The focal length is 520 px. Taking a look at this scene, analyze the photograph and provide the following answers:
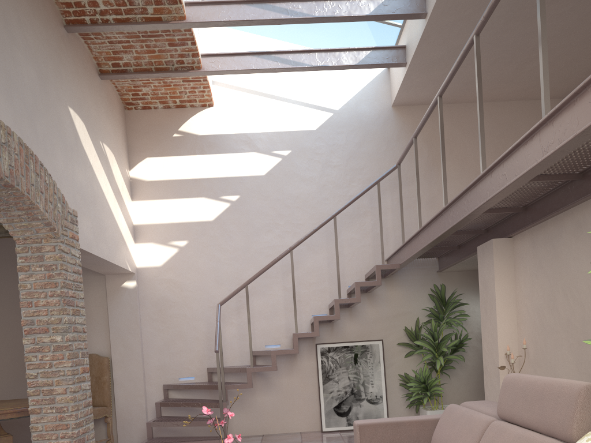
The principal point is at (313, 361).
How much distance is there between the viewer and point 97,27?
501cm

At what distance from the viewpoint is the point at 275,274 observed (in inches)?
274

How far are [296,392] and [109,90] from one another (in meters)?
4.34

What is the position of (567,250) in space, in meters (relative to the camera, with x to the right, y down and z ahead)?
(1.86, -0.81, 3.83)

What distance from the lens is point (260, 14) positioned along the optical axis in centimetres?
507

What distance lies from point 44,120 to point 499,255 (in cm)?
412

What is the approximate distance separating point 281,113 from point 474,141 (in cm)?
259

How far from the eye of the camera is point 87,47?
5540 millimetres

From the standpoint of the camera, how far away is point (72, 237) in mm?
4819

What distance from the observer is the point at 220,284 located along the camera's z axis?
694 centimetres

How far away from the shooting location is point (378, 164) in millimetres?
6974

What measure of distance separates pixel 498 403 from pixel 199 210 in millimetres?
5231

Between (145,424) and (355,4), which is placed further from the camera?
(145,424)

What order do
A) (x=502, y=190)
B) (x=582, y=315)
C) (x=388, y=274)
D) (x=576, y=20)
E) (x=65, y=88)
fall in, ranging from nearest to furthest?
1. (x=502, y=190)
2. (x=582, y=315)
3. (x=65, y=88)
4. (x=576, y=20)
5. (x=388, y=274)

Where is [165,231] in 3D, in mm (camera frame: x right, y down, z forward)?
(-1946, -1707, 6885)

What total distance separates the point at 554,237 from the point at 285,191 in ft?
12.8

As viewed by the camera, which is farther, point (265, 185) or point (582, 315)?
point (265, 185)

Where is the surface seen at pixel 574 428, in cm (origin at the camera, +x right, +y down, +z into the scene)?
(107, 28, 215)

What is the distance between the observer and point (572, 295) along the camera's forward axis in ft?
12.5

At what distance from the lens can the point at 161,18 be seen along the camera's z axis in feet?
16.4

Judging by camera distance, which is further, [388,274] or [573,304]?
[388,274]

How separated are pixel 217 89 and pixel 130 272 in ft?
8.72

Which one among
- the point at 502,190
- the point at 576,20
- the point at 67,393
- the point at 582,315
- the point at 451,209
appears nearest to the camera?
the point at 502,190
